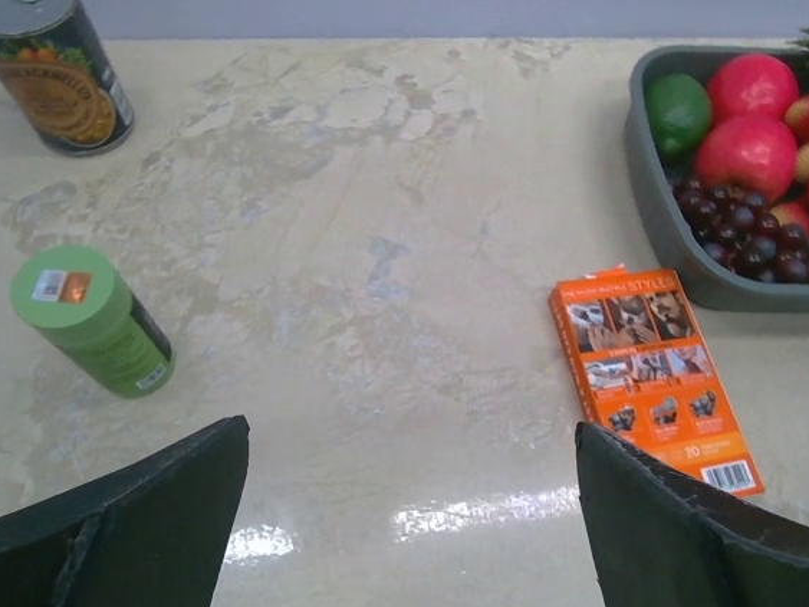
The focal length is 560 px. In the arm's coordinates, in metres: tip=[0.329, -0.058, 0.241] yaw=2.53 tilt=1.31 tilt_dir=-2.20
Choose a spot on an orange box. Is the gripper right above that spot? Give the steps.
Orange box: at (637, 351)
Going straight down, the gripper lands at: (388, 541)
Offset right in the image: about 0.172 m
Offset up in the image: about 0.127 m
Image right, in the arm's axes = (cos(yaw), sin(yaw)) = (cos(2.53), sin(2.53)) = (-0.819, 0.574)
Image up, in the arm's axes = (-sin(yaw), cos(yaw)) = (-0.574, -0.819)
Move = offset right * image right + offset up * image up = 0.172 * (-0.819, 0.574) + 0.127 * (-0.574, -0.819) = (-0.214, -0.005) m
New position = tip + move = (0.329, -0.058) + (-0.214, -0.005) = (0.115, -0.063) m
Distance to move = sqrt((-0.214)^2 + (-0.005)^2) = 0.214 m
Lined up (within 0.02 m)? 0.214 >= 0.02, so no
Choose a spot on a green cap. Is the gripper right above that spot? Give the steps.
Green cap: at (68, 291)
Going straight down, the gripper lands at: (388, 541)
Offset right in the image: about -0.169 m
Offset up in the image: about 0.104 m
Image right, in the arm's axes = (cos(yaw), sin(yaw)) = (cos(2.53), sin(2.53)) = (-0.819, 0.574)
Image up, in the arm's axes = (-sin(yaw), cos(yaw)) = (-0.574, -0.819)
Move = offset right * image right + offset up * image up = -0.169 * (-0.819, 0.574) + 0.104 * (-0.574, -0.819) = (0.079, -0.182) m
New position = tip + move = (0.329, -0.058) + (0.079, -0.182) = (0.408, -0.240) m
Distance to move = sqrt(0.079^2 + (-0.182)^2) = 0.198 m
Lined up (within 0.02 m)? 0.198 >= 0.02, so no
